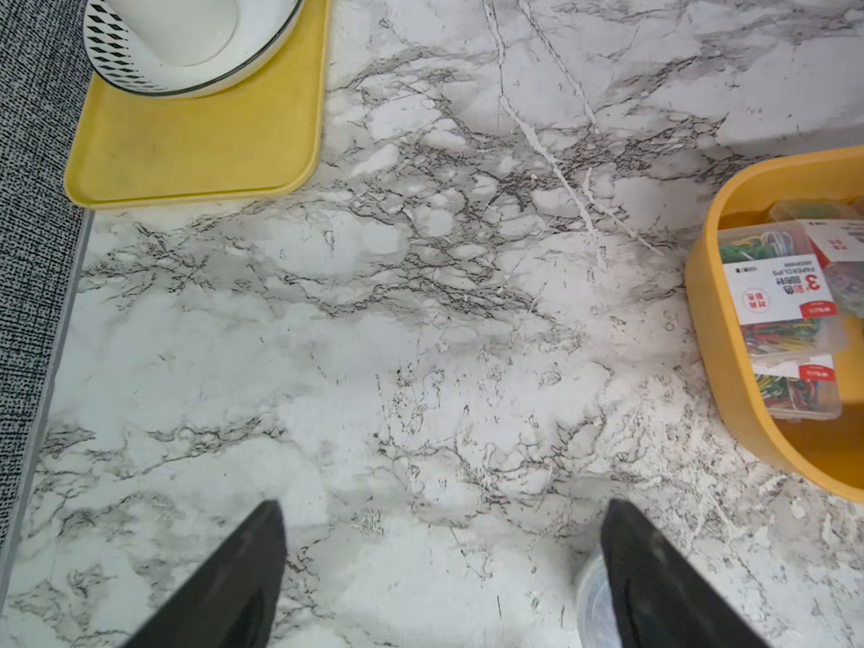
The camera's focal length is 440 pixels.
How far is the storage box at (856, 455) from where the fingertips are? Answer: 10.8 in
